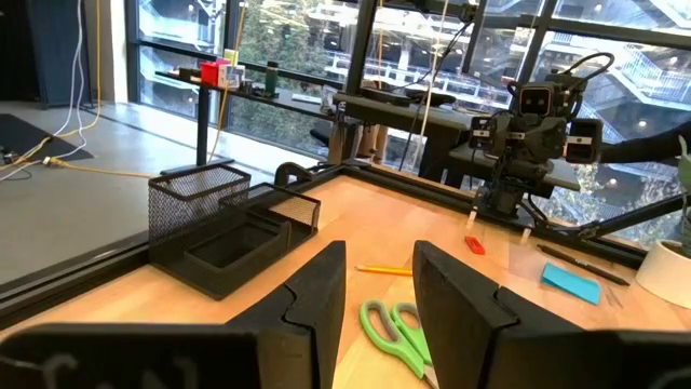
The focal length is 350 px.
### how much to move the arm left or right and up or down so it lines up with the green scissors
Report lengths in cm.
Right by 4.5 centimetres and down by 19.3 centimetres.

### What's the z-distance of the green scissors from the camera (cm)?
33.7 centimetres.

